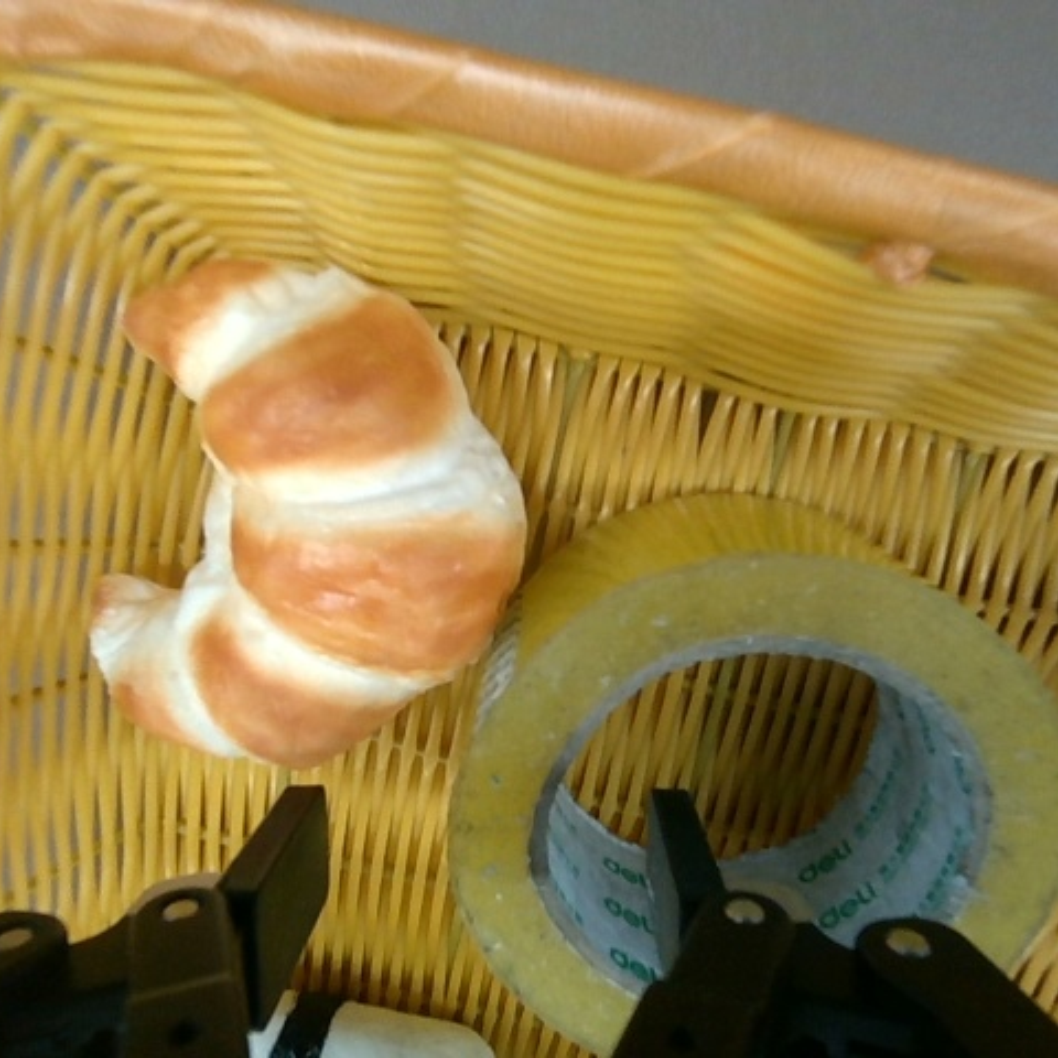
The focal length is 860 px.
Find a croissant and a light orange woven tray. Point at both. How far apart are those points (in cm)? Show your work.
Croissant: pixel (358, 574), depth ≈ 14.3 cm
Light orange woven tray: pixel (646, 270), depth ≈ 14.4 cm
Difference in the image plane ≈ 7.1 cm
Depth difference = 14.4 − 14.3 = 0.1 cm
Distance = √(difference in the image plane² + depth difference²) = √(7.1² + 0.1²) = 7.1 cm
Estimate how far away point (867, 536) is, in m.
0.188
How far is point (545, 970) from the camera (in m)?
0.161
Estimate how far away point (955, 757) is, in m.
0.159
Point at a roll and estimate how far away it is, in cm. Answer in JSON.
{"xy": [955, 825], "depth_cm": 16.3}
